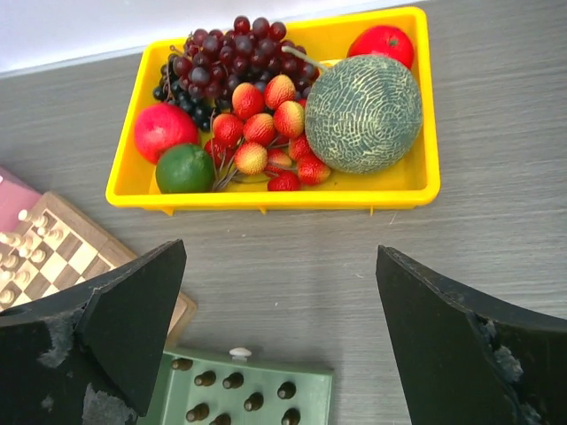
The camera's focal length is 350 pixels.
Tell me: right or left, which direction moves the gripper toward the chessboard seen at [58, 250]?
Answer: left
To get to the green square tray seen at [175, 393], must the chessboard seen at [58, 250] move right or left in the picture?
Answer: right
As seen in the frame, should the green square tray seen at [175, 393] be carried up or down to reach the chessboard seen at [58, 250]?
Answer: up
